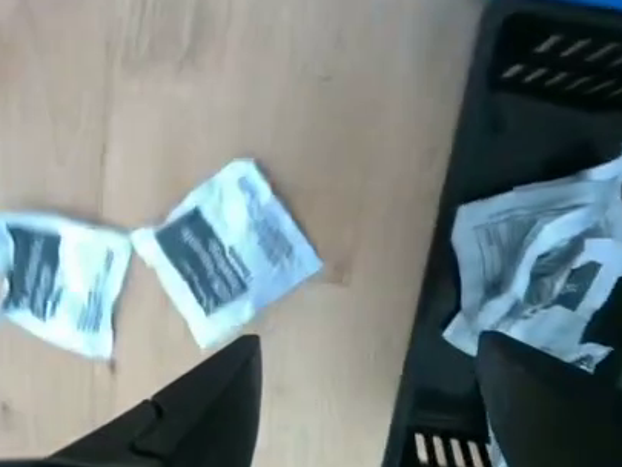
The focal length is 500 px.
Input: Say whether the arm needs to shift left or right to align with the black bin seen at (516, 74).
Output: right
Input: Distance from the jaw tips to the black bin seen at (516, 74) along the approach axis?
Output: 6.3 cm
Input: Gripper-frame vertical error to the black bin seen at (516, 74)?
Output: 5.8 cm up
